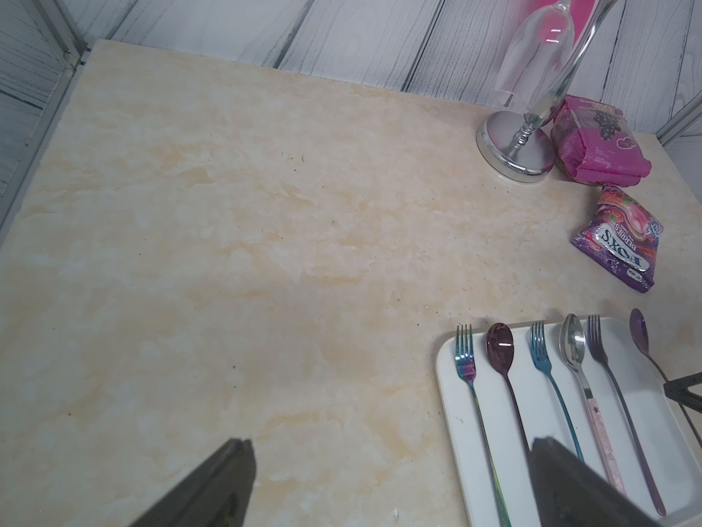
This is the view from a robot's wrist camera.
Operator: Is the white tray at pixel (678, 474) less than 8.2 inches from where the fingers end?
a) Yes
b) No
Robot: b
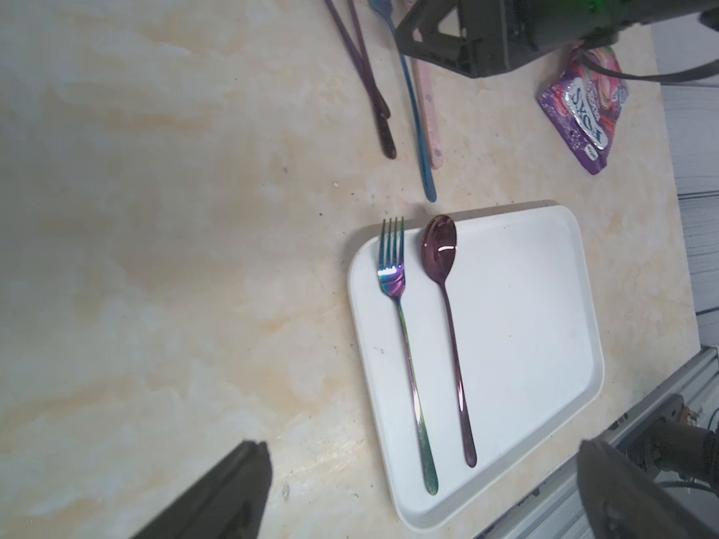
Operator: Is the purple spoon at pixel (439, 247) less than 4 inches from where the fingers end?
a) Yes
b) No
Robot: b
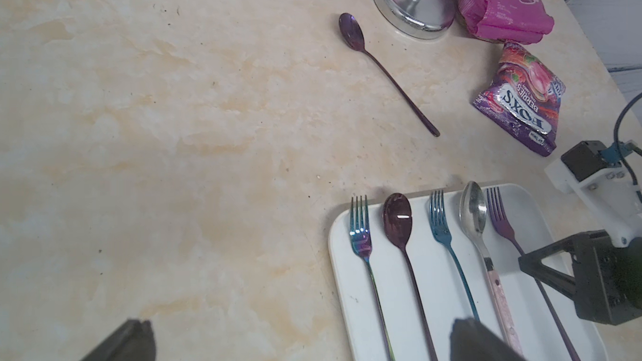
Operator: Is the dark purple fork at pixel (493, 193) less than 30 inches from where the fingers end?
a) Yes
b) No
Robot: a
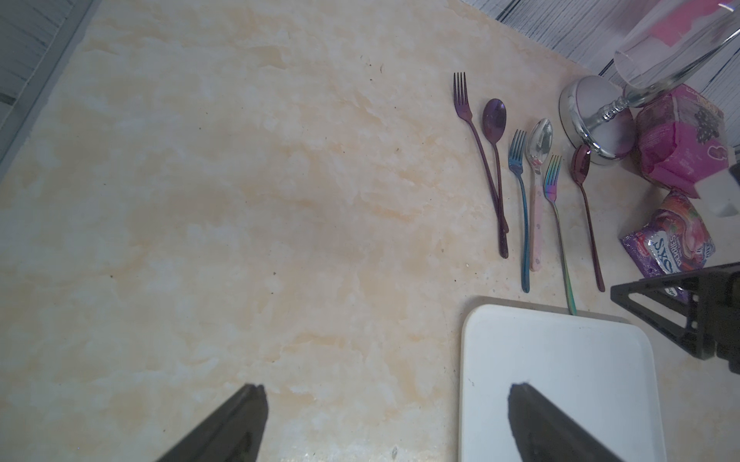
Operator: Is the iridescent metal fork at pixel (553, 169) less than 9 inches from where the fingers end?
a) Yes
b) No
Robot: b
